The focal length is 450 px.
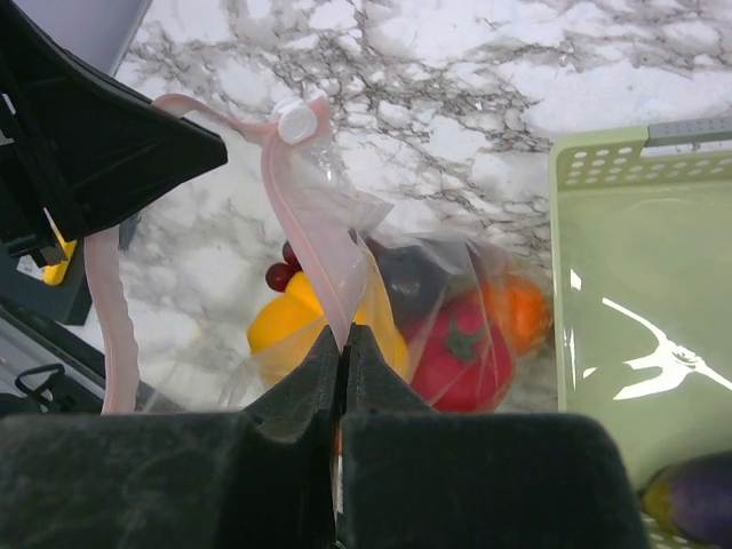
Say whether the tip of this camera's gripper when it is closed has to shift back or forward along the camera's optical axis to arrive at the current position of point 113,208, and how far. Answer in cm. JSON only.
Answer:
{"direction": "forward", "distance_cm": 4.9}

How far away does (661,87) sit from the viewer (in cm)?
38.4

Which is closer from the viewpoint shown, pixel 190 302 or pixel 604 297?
pixel 604 297

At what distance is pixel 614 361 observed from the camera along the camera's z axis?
35.9cm

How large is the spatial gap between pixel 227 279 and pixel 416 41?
0.317m

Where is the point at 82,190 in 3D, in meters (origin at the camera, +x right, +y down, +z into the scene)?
(-0.121, -0.037, 0.187)

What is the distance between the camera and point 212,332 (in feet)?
1.549

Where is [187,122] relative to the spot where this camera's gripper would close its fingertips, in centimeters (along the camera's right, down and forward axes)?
(-8.0, -9.2, 6.0)

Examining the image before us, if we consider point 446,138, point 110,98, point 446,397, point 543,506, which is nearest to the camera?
point 543,506

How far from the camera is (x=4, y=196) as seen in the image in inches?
6.04

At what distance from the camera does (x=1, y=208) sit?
15.5 centimetres

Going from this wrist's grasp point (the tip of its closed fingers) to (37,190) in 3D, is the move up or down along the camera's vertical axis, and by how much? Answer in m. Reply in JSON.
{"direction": "up", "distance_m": 0.053}

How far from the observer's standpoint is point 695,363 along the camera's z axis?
34.3cm

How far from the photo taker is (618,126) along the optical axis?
15.33 inches

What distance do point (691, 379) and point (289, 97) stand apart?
18.13 inches

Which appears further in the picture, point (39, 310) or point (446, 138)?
point (39, 310)

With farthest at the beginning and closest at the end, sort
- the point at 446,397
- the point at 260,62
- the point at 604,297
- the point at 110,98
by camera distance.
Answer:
1. the point at 260,62
2. the point at 604,297
3. the point at 446,397
4. the point at 110,98

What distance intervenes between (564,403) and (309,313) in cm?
18.6

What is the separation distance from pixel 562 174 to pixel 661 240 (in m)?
0.101

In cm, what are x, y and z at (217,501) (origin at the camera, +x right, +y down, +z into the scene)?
(-1.1, 1.7, 3.3)

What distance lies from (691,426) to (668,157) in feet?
0.668

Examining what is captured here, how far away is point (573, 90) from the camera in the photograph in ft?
1.329

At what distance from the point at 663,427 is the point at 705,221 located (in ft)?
0.549

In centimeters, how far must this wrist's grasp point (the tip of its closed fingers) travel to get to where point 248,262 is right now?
34.8

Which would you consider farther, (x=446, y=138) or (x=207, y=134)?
(x=446, y=138)

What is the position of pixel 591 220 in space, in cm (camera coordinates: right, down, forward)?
(19.0, -4.9, 38.2)

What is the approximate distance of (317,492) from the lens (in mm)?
62
